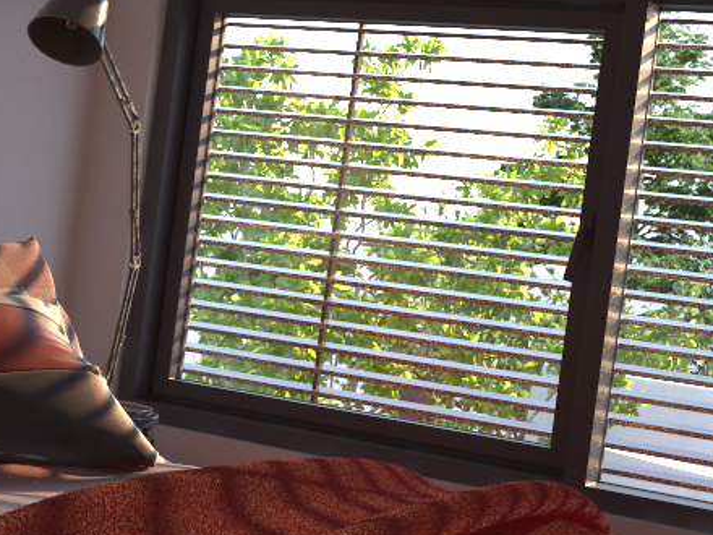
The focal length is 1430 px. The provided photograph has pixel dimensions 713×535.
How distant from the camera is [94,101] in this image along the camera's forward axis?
180 inches

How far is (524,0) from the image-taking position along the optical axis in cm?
414

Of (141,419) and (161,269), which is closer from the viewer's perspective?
(141,419)

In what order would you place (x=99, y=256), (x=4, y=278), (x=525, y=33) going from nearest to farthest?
(x=4, y=278) → (x=525, y=33) → (x=99, y=256)

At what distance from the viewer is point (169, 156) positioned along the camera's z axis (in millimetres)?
4553

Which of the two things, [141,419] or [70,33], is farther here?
[141,419]

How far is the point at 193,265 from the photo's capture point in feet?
15.1

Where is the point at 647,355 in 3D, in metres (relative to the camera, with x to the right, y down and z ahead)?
(0.80, 0.24, 3.98)

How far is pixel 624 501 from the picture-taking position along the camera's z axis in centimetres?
386

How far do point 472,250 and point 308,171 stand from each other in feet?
1.96

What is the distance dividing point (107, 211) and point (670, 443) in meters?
1.87

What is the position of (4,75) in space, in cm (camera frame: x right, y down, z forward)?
(-103, -56, 416)

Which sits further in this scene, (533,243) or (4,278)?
(533,243)

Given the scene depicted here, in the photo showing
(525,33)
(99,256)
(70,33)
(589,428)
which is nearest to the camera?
(70,33)

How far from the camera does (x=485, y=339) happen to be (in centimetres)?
418

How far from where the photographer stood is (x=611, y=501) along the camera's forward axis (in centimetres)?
388

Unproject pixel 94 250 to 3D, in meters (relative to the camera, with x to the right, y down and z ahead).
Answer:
(-0.84, -0.05, 4.56)

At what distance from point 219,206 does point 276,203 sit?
20 cm

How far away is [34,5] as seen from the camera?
425cm

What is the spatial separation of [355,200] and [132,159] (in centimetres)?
71

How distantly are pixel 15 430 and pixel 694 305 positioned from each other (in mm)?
2007

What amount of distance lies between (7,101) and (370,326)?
1.27 m

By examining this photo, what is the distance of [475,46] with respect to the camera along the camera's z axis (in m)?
4.24
